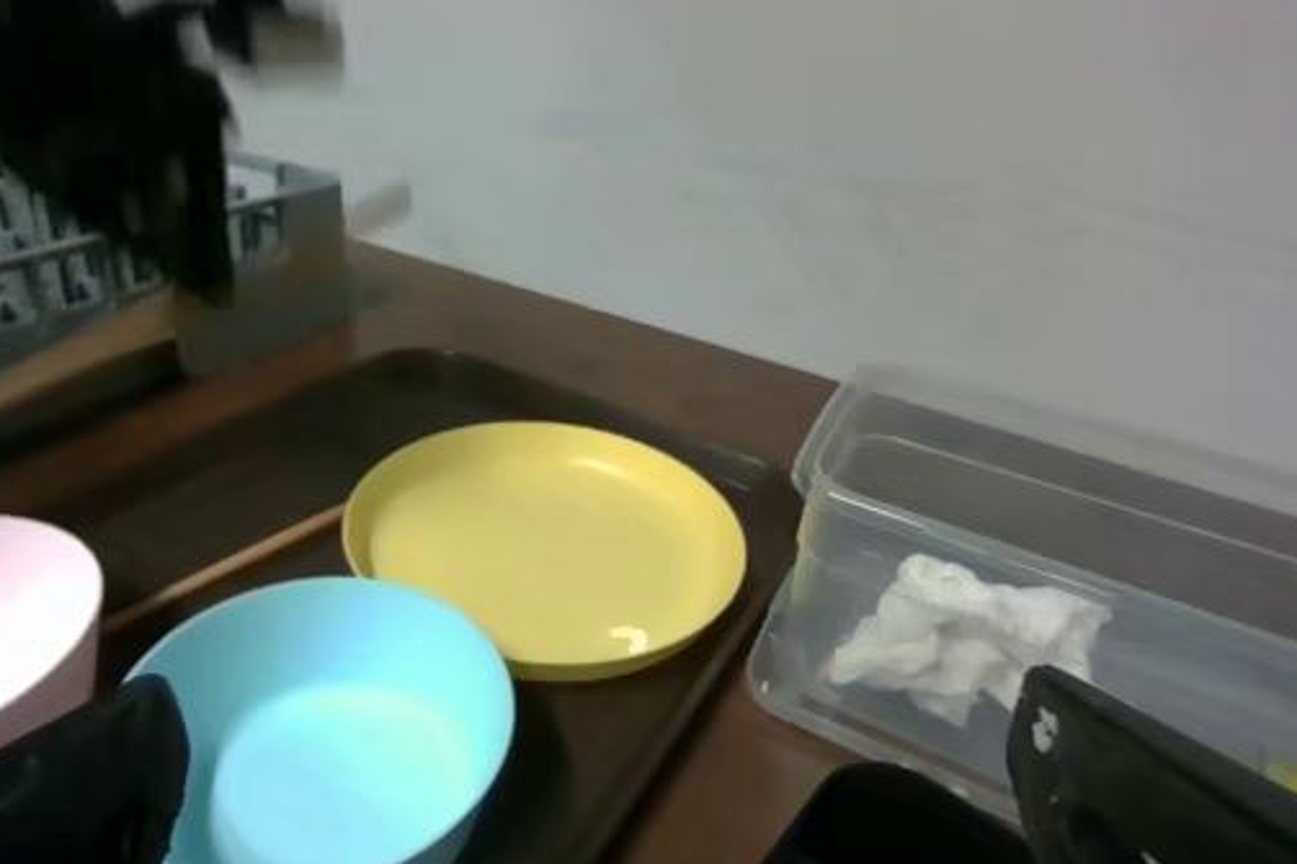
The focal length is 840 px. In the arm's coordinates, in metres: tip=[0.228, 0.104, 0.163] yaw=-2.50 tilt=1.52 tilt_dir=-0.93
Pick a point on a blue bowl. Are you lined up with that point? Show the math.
Blue bowl: pixel (339, 677)
Spot straight below the gripper: below the picture
Offset right in the picture ~ -0.081 m
Offset up in the picture ~ 0.161 m
Picture right, in the arm's axes = (cos(yaw), sin(yaw)) = (cos(-2.50), sin(-2.50)) = (-0.801, -0.598)
Picture up, in the arm's axes = (-sin(yaw), cos(yaw)) = (0.598, -0.801)
Move = offset right * picture right + offset up * picture up = -0.081 * (-0.801, -0.598) + 0.161 * (0.598, -0.801) = (0.161, -0.081) m
Target = tip + move = (0.228, 0.104) + (0.161, -0.081) = (0.389, 0.023) m
Length of the move = sqrt(0.161**2 + (-0.081)**2) = 0.180 m
Lined up (within 0.02 m)? 0.180 >= 0.02, so no
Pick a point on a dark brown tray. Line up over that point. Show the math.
Dark brown tray: pixel (274, 465)
Spot straight below the gripper: below the picture
Offset right in the picture ~ -0.156 m
Offset up in the picture ~ 0.316 m
Picture right, in the arm's axes = (cos(yaw), sin(yaw)) = (cos(-2.50), sin(-2.50)) = (-0.801, -0.598)
Picture up, in the arm's axes = (-sin(yaw), cos(yaw)) = (0.598, -0.801)
Move = offset right * picture right + offset up * picture up = -0.156 * (-0.801, -0.598) + 0.316 * (0.598, -0.801) = (0.314, -0.160) m
Target = tip + move = (0.228, 0.104) + (0.314, -0.160) = (0.542, -0.056) m
Length of the move = sqrt(0.314**2 + (-0.160)**2) = 0.352 m
Lined up before the move (within 0.02 m)? 0.352 >= 0.02, so no
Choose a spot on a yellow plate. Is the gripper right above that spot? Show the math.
Yellow plate: pixel (545, 522)
Spot straight below the gripper: below the picture
Offset right in the picture ~ -0.011 m
Offset up in the picture ~ 0.283 m
Picture right, in the arm's axes = (cos(yaw), sin(yaw)) = (cos(-2.50), sin(-2.50)) = (-0.801, -0.598)
Picture up, in the arm's axes = (-sin(yaw), cos(yaw)) = (0.598, -0.801)
Move = offset right * picture right + offset up * picture up = -0.011 * (-0.801, -0.598) + 0.283 * (0.598, -0.801) = (0.178, -0.220) m
Target = tip + move = (0.228, 0.104) + (0.178, -0.220) = (0.406, -0.116) m
Length of the move = sqrt(0.178**2 + (-0.220)**2) = 0.283 m
Lined up (within 0.02 m)? 0.283 >= 0.02, so no
